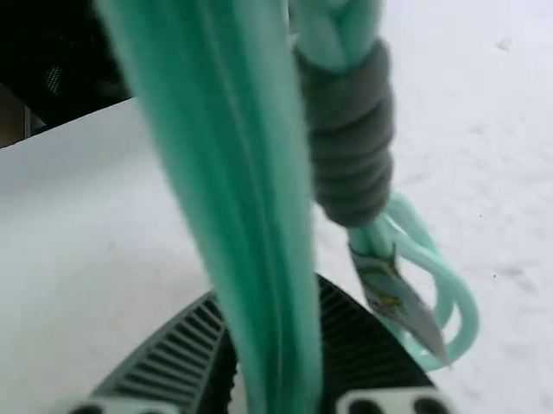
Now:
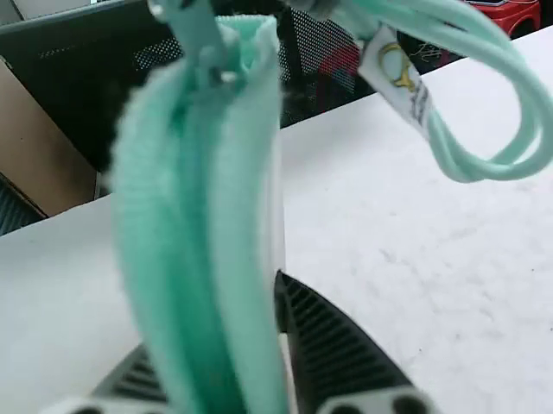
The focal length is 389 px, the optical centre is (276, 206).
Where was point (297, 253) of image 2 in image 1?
hidden
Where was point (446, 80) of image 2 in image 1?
[405, 25]
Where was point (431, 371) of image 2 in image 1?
hidden
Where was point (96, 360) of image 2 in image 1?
[38, 335]
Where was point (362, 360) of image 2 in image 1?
on the gripper
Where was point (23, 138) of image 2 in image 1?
out of view
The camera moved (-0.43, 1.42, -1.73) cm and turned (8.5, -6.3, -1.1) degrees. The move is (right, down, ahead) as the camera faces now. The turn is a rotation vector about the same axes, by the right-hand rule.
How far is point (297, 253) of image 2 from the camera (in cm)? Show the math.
Same point in image 1: hidden, so can't triangulate
Depth ≈ 32.1 cm
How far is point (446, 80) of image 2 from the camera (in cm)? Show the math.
Same point in image 1: (405, 25)
Lens distortion: small
With the camera's turn undone = (405, 25) rotated by (-8.5, 6.3, 1.1) degrees = (449, 88)
Parallax in y = 88 - 80 = 8 px, too small to triangulate
Depth ≈ 46.1 cm
